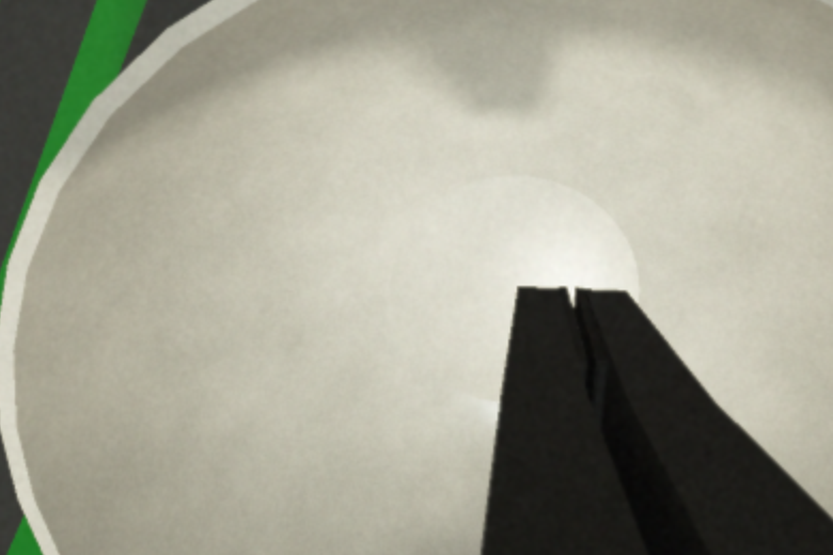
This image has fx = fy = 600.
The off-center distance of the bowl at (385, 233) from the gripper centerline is 1.7in to the left.
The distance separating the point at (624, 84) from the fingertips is 2.6in.
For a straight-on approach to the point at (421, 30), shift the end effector 1.1in to the left and 1.8in up.
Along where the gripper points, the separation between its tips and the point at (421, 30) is 1.5in.
